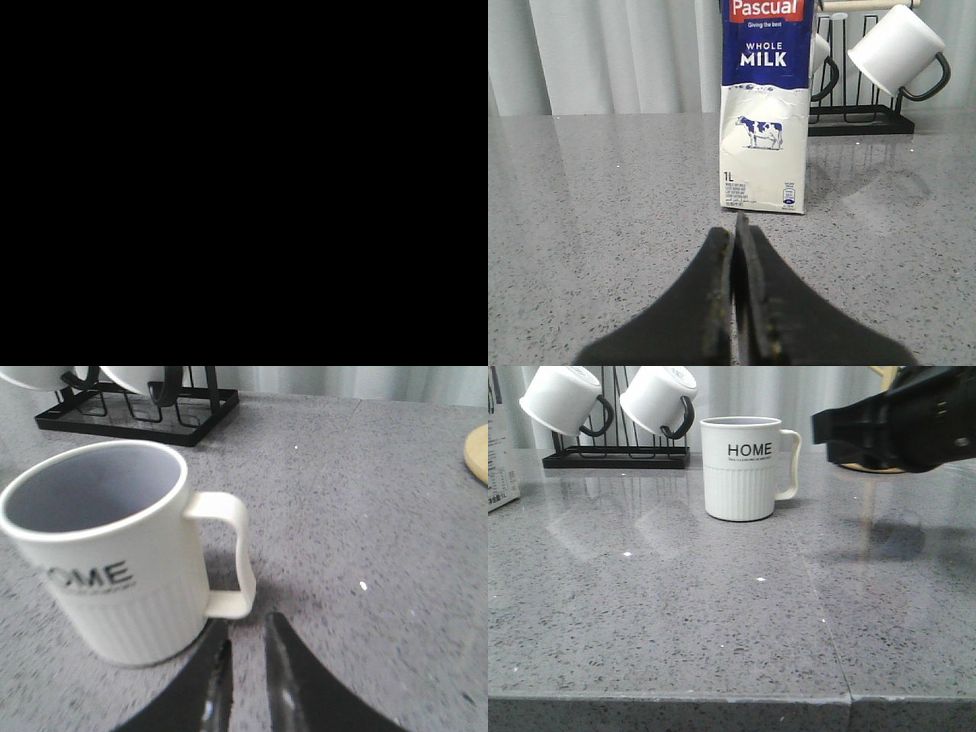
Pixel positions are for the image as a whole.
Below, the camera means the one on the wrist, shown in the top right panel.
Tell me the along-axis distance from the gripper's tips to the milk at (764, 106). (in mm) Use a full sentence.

The approach-axis offset between the TCP and the milk at (764, 106) is 198 millimetres.

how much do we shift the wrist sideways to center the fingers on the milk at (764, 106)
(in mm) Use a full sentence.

The side-to-side move that centers the gripper on the milk at (764, 106) is 29 millimetres to the right.

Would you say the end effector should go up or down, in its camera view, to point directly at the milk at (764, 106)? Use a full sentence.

In my own camera frame, to point at the milk at (764, 106) I have to go up.

